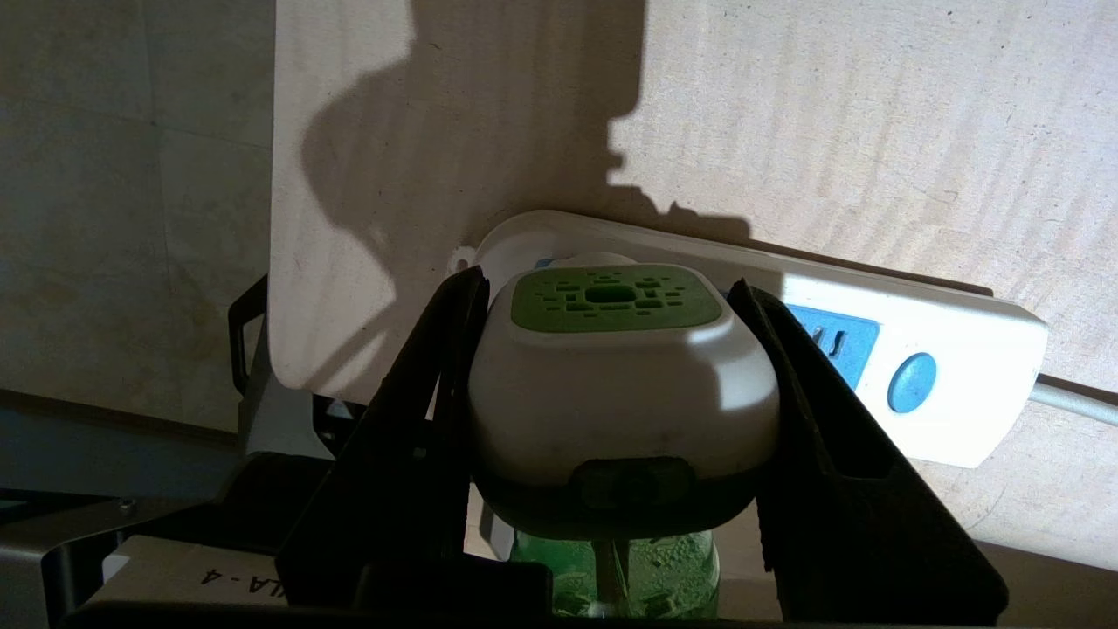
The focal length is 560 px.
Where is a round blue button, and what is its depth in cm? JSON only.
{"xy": [914, 378], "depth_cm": 17.3}
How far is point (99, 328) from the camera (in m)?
1.207
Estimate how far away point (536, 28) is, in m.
0.162
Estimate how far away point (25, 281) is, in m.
1.171
